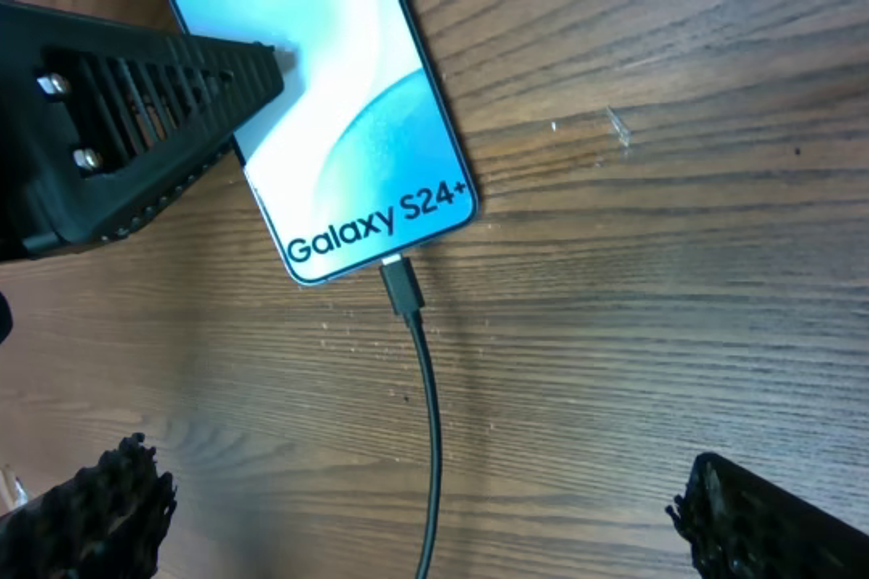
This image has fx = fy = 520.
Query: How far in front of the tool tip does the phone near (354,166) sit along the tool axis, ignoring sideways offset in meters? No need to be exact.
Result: 0.13 meters
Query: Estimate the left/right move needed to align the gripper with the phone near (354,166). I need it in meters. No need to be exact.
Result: left 0.03 meters
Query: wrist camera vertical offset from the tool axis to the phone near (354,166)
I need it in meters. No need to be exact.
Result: up 0.03 meters
